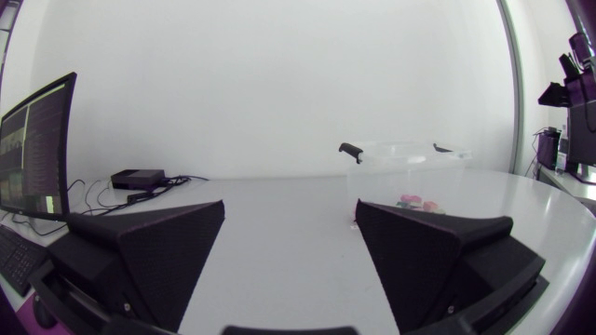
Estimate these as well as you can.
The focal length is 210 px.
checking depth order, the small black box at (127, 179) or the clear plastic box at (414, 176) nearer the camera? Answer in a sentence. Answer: Out of the small black box at (127, 179) and the clear plastic box at (414, 176), closest to the camera is the clear plastic box.
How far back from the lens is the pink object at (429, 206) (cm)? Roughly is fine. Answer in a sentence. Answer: The pink object at (429, 206) sits 35 centimetres from the camera.
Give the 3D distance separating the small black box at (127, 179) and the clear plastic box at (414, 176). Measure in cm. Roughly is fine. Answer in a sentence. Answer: A string stretched from the small black box at (127, 179) to the clear plastic box at (414, 176) would measure 93 centimetres.
